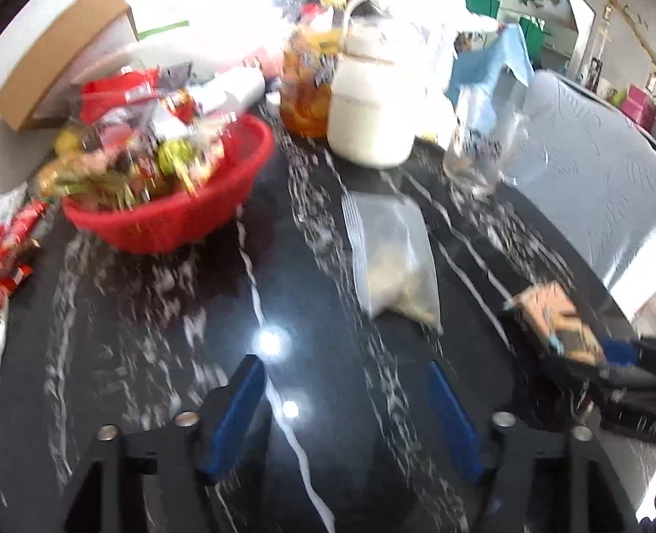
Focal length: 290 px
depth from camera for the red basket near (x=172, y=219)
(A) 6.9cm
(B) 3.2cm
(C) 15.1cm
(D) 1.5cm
(C)
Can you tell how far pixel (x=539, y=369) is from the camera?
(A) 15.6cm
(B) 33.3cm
(A)
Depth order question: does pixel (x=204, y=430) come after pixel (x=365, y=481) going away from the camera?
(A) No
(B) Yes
(A)
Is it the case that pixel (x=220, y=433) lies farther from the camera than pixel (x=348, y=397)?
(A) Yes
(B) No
(B)
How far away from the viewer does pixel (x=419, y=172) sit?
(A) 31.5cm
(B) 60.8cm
(A)
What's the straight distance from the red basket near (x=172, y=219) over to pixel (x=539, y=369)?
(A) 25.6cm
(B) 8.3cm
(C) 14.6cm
(A)
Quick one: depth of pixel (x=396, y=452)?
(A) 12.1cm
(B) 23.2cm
(A)
